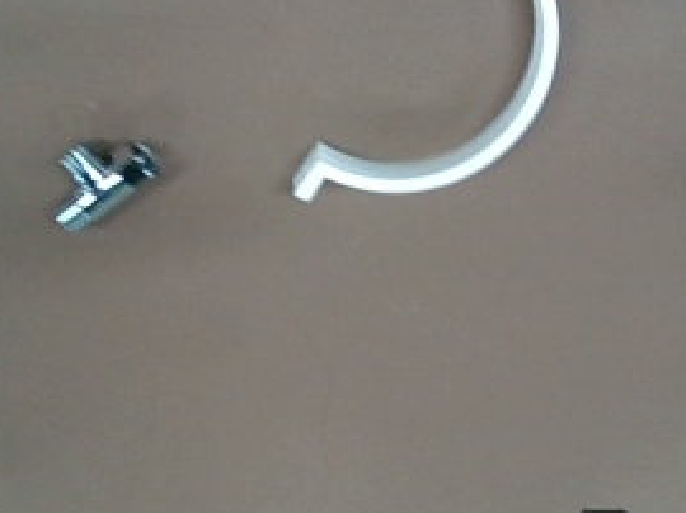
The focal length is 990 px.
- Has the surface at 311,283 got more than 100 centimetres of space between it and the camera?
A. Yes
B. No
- B.
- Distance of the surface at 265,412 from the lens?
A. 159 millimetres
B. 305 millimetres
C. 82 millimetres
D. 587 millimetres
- D.
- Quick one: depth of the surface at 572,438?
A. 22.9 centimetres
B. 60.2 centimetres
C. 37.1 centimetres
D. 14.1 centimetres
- B.
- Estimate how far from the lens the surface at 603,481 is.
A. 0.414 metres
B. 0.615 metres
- B.
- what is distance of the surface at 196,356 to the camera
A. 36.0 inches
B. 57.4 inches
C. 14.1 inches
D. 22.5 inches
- D.
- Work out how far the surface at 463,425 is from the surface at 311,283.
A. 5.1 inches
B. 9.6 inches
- A.
